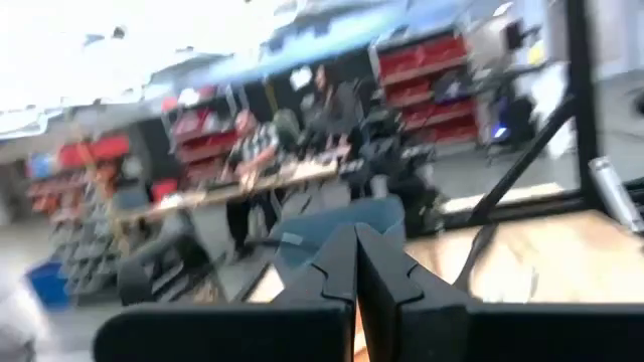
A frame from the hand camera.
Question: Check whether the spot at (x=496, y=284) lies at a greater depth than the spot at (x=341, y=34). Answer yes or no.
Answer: no

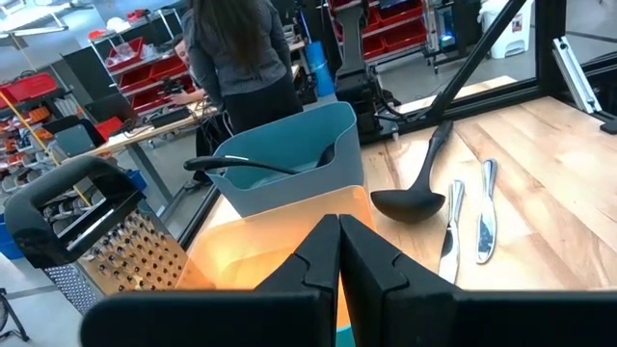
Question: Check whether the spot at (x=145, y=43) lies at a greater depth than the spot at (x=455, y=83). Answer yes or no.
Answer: yes

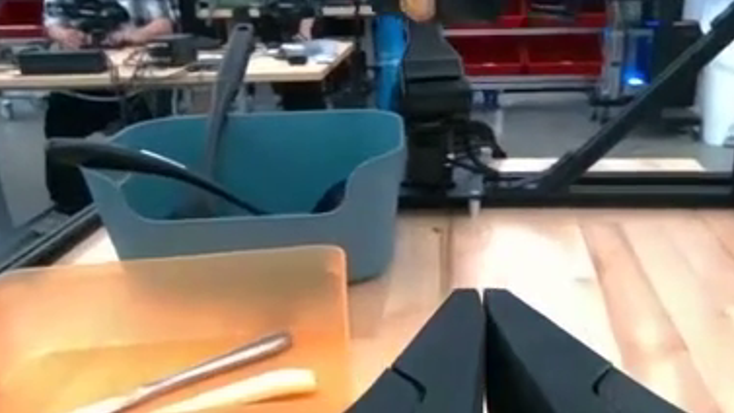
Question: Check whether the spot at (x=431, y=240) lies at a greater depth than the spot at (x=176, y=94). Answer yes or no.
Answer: no

